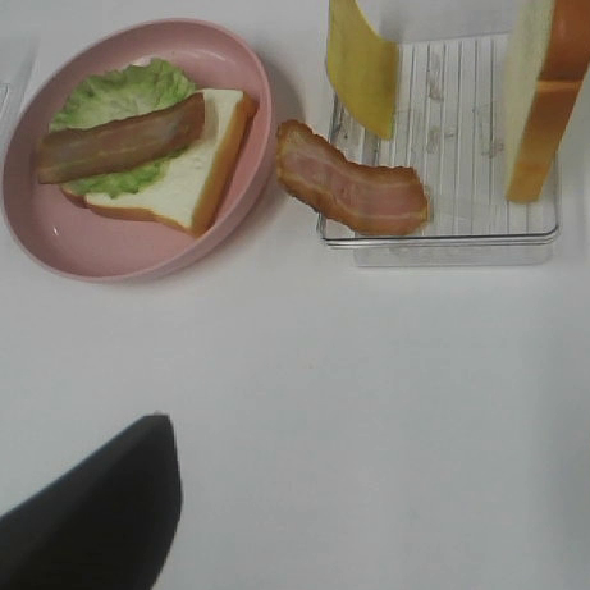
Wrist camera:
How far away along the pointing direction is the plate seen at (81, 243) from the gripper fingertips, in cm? 33.5
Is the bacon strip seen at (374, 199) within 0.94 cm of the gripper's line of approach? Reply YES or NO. NO.
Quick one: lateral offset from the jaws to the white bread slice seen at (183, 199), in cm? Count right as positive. -12.1
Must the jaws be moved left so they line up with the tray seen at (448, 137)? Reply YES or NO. NO.
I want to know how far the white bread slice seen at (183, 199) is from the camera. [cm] 42.1
